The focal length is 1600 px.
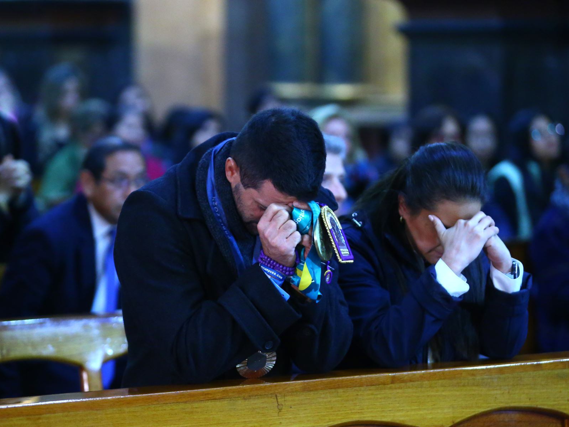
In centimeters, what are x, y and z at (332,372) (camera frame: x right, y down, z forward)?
(13, 41, 419)

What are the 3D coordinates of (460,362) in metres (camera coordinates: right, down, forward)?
(0.48, 0.40, 4.34)

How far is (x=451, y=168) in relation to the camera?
461 cm

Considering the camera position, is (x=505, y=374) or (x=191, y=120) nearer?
(x=505, y=374)

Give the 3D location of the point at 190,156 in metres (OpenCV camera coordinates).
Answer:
(-0.26, -0.16, 4.41)

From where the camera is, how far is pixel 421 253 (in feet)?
15.9

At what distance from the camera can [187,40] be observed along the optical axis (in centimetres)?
1851

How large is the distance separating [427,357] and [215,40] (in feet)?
46.2

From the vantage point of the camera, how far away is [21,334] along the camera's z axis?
5.39m

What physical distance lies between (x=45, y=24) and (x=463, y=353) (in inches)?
554

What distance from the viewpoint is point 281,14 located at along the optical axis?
2008 cm

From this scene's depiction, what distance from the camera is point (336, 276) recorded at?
4.41m

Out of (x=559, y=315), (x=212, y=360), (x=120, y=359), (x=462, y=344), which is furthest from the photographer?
(x=559, y=315)

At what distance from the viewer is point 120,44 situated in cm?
1831

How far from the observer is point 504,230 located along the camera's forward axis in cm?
1001

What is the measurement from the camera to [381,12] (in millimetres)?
20725

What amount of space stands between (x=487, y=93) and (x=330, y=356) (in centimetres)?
989

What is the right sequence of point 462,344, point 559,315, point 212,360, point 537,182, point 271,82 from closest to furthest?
point 212,360 < point 462,344 < point 559,315 < point 537,182 < point 271,82

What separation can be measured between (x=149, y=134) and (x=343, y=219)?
909 cm

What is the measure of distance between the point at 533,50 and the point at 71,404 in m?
10.7

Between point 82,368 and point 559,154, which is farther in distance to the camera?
point 559,154

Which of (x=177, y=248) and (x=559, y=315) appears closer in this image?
(x=177, y=248)

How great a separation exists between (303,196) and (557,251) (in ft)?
14.1
